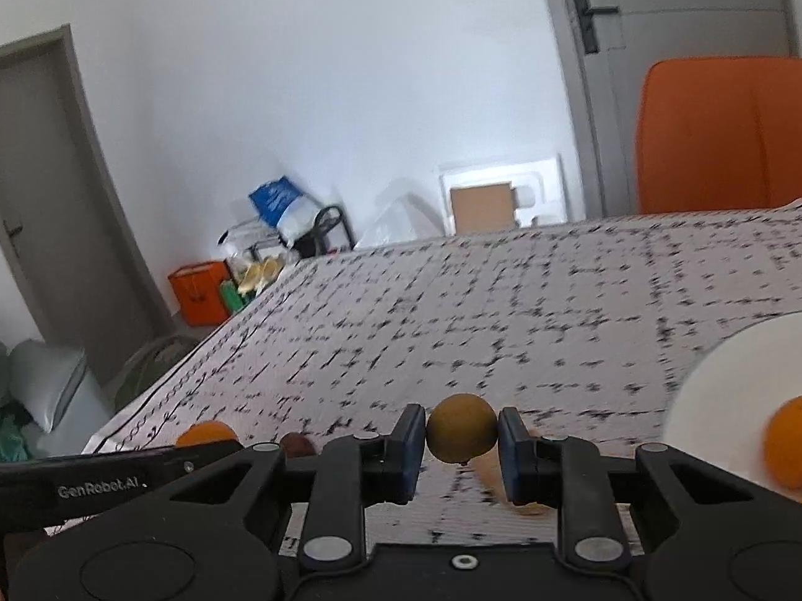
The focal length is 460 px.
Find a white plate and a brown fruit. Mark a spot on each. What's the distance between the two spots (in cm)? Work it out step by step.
White plate: pixel (735, 381), depth ~ 19.5 cm
Brown fruit: pixel (463, 420), depth ~ 12.4 cm
Offset across the image ~ 13.1 cm
Depth offset = 19.5 - 12.4 = 7.1 cm
Total distance = sqrt(offset across the image**2 + depth offset**2) = sqrt(13.1**2 + 7.1**2) = 14.9 cm
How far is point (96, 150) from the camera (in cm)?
190.7
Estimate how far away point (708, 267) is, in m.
0.333
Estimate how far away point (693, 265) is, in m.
0.340
